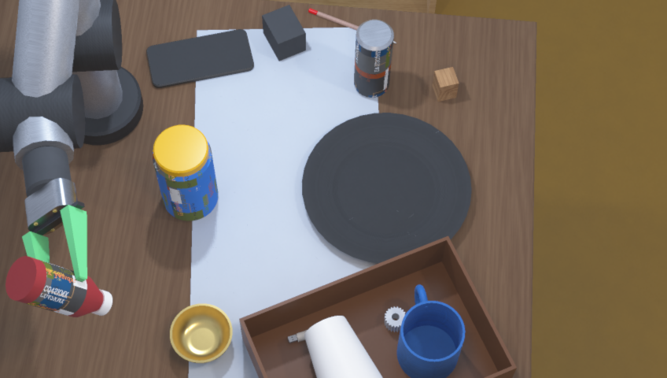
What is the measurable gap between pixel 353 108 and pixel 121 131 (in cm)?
34.1

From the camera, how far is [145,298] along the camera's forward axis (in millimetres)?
1659

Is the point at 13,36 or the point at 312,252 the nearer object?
the point at 312,252

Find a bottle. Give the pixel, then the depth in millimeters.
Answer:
[55,289], 1389 millimeters

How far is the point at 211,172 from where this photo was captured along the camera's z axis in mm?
1631

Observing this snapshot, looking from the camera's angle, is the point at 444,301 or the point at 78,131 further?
the point at 444,301

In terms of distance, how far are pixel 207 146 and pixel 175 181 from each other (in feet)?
0.202

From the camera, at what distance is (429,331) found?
5.357ft

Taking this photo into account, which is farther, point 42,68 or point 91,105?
point 91,105

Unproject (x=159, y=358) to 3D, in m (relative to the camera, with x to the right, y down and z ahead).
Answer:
(-0.233, 0.226, 1.620)

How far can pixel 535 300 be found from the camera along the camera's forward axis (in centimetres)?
263.5

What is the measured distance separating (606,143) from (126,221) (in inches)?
56.95

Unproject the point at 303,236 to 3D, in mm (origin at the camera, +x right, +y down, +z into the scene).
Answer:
(-42, 67, 1702)

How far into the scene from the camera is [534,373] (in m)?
2.560

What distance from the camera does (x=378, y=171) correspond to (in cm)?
174.5

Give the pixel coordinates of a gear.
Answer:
(392, 315)

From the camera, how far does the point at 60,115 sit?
1519 millimetres

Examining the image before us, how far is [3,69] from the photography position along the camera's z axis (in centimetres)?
182.3

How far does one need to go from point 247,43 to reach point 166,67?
12.7cm
